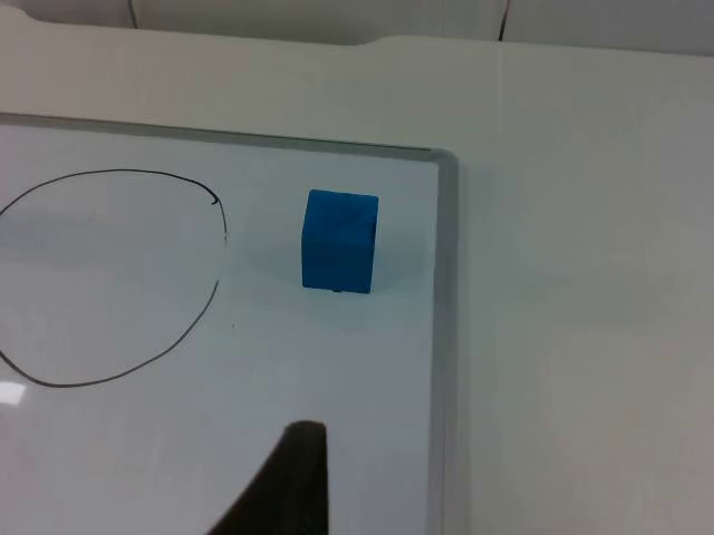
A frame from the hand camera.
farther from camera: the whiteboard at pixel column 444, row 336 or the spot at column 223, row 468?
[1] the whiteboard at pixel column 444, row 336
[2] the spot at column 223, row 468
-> [1] the whiteboard at pixel column 444, row 336
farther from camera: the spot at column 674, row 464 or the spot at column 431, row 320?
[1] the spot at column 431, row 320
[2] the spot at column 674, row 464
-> [1] the spot at column 431, row 320
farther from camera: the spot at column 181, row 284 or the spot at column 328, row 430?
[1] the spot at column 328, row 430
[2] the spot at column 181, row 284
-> [2] the spot at column 181, row 284
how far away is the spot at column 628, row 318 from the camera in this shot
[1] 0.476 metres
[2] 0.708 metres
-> [1] 0.476 metres
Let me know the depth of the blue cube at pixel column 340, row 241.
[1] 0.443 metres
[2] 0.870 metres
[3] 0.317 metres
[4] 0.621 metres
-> [1] 0.443 metres
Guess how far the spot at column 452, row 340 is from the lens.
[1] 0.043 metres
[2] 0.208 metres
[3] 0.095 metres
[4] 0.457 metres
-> [4] 0.457 metres
